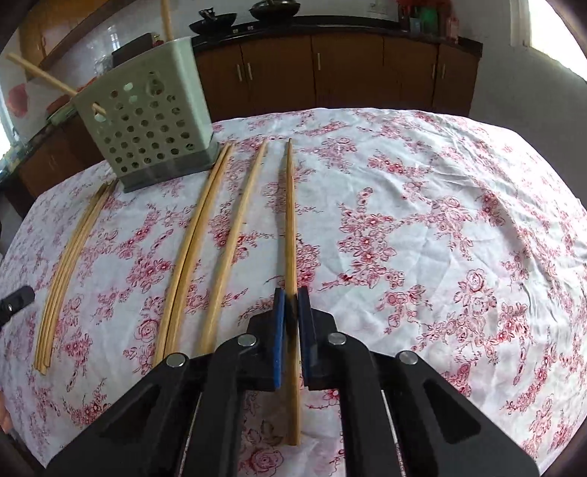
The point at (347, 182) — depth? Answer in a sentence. I'd say 19.6 cm.
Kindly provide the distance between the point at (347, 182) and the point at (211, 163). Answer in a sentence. That's roughly 14.4 cm.
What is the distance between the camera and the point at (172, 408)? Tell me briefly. About 4.7 cm from the camera.
